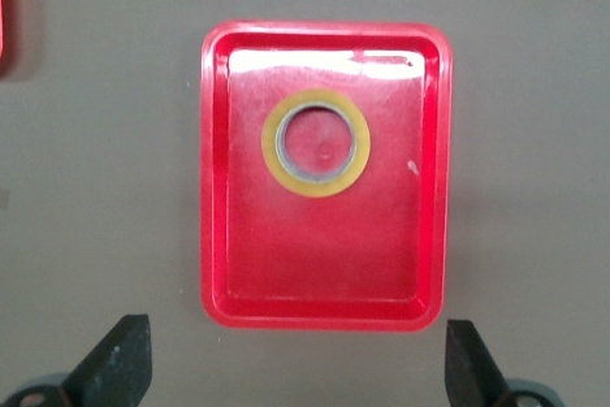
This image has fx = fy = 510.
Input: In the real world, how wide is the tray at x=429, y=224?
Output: 10.5 in
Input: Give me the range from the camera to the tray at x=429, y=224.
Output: 21.9 in
